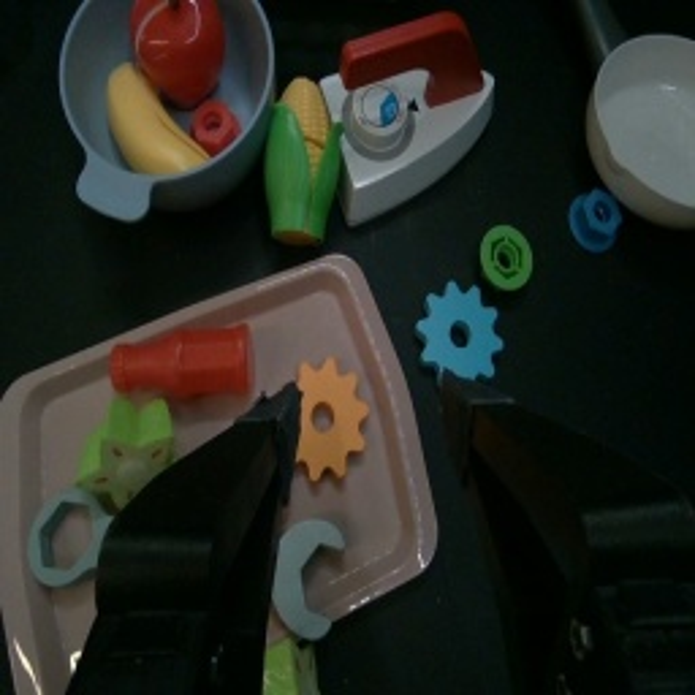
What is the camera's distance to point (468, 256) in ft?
1.041

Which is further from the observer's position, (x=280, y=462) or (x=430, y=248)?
(x=430, y=248)

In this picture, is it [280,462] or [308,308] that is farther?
[308,308]

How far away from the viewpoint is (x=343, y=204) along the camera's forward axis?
312 mm

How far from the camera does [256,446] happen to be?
88mm

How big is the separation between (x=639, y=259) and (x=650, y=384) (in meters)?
0.076

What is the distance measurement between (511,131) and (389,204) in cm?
12.3

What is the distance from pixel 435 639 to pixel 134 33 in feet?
1.167

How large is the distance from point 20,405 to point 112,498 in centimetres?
8.0

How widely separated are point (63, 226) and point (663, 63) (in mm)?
479

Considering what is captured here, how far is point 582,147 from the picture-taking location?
1.146 ft

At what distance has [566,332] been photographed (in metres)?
0.306

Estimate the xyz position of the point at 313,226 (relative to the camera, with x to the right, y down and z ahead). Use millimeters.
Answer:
(-22, -62, 287)

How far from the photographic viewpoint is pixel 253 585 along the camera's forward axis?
0.088 m

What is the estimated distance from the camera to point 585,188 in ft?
1.110

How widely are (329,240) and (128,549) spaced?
0.876 ft

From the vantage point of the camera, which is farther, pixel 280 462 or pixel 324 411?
pixel 324 411

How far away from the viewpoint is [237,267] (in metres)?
0.308

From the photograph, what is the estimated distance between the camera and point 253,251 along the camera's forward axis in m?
0.312

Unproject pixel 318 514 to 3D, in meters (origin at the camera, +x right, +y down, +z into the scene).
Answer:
(-0.018, 0.078, 0.269)

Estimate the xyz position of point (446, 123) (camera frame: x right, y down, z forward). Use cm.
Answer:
(7.3, -12.4, 31.2)
